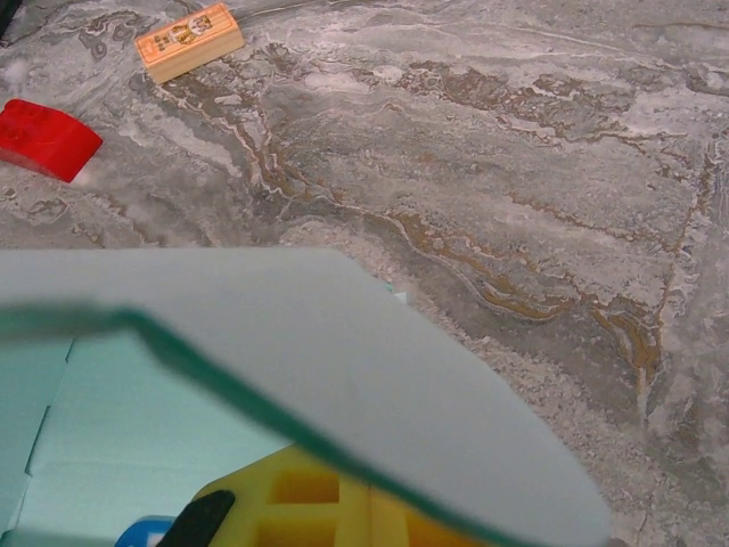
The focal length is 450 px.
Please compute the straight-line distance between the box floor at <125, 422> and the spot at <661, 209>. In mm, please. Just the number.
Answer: 248
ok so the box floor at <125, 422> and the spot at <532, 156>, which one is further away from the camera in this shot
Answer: spot at <532, 156>
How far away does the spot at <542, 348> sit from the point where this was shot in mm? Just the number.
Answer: 177
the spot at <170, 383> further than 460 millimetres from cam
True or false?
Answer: false
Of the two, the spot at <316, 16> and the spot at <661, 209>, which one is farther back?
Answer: spot at <316, 16>
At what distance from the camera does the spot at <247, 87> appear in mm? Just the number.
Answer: 261
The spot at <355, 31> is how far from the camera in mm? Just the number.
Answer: 272
